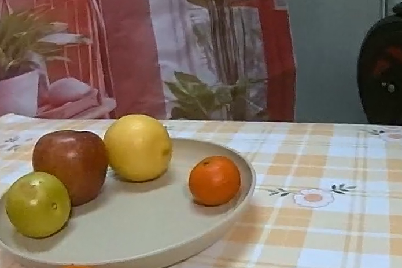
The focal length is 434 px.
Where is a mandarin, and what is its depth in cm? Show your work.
Location: (215, 181)
Endpoints: (188, 179), (243, 179)
Size in pixels = 243 − 188 = 55 px
Physical size ≈ 4.0 cm
Distance = focal length × physical size / size in pixels = 434 × 4.0 / 55 = 31.6 cm
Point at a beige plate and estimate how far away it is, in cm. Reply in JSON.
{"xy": [228, 217], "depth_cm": 25.2}
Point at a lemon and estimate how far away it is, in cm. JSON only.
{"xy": [139, 148], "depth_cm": 35.0}
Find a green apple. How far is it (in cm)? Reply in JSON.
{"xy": [38, 204], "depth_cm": 29.5}
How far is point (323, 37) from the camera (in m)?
1.41
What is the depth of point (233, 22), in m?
0.94
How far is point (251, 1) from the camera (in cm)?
93.8
